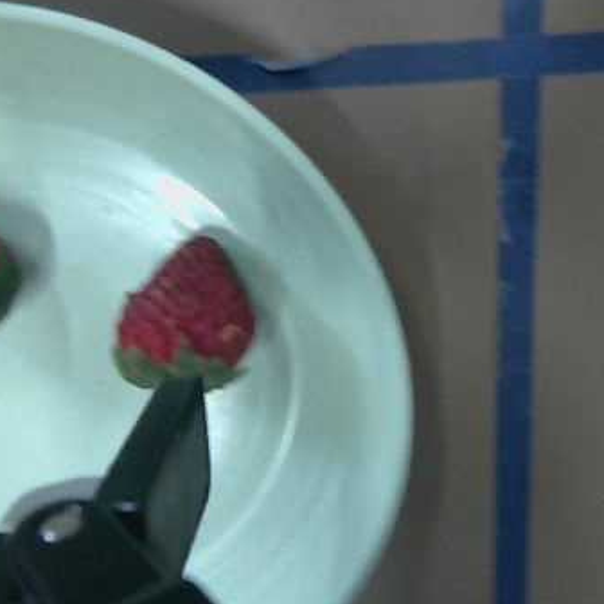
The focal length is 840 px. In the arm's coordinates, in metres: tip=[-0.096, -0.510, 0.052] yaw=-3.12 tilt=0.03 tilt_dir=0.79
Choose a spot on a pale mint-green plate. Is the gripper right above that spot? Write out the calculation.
Pale mint-green plate: at (67, 133)
Spot straight below the gripper: (450, 305)
Offset right in the image ~ -0.090 m
Offset up in the image ~ 0.046 m
Image right, in the arm's axes = (cos(yaw), sin(yaw)) = (cos(-3.12), sin(-3.12)) = (-1.000, -0.022)
Image up, in the arm's axes = (-sin(yaw), cos(yaw)) = (0.022, -1.000)
Move = offset right * image right + offset up * image up = -0.090 * (-1.000, -0.022) + 0.046 * (0.022, -1.000) = (0.091, -0.044) m
New position = tip + move = (-0.096, -0.510) + (0.091, -0.044) = (-0.005, -0.554) m
Length of the move = sqrt(0.091**2 + (-0.044)**2) = 0.101 m
Lined up (within 0.02 m)? 0.101 >= 0.02, so no
